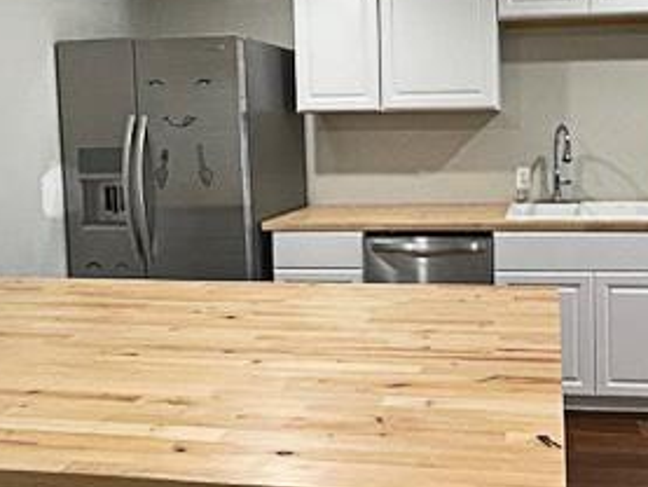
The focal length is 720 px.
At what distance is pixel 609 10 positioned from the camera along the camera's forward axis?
3.14m

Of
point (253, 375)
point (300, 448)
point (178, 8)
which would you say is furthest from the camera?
point (178, 8)

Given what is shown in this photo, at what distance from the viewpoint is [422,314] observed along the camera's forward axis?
1.68 meters

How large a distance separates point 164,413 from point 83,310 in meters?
0.77

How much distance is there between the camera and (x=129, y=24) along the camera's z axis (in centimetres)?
411

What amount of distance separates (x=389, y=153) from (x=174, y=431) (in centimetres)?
297

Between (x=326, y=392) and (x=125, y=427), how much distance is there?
0.98 feet

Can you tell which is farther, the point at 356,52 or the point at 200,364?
the point at 356,52

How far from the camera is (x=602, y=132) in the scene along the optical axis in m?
3.57

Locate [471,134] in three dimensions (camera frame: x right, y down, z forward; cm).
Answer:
(80, -59, 380)

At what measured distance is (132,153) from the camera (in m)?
3.41

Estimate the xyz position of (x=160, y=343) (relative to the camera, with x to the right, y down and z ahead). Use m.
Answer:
(-0.31, 0.19, 1.62)

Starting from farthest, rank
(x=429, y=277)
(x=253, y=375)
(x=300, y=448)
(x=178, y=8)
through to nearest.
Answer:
(x=178, y=8) → (x=429, y=277) → (x=253, y=375) → (x=300, y=448)

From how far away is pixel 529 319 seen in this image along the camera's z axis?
158 centimetres

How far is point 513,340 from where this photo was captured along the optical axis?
4.73 feet

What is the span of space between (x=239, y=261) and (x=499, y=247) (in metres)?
1.16

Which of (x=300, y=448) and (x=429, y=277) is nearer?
(x=300, y=448)

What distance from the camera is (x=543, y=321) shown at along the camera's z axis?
155 centimetres

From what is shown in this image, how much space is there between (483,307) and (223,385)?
0.66 m

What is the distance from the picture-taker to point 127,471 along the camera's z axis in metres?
1.06

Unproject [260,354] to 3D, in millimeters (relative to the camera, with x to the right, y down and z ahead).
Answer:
(-107, 207, 1492)

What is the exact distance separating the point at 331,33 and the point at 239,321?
225 centimetres

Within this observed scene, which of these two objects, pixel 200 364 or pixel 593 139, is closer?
pixel 200 364
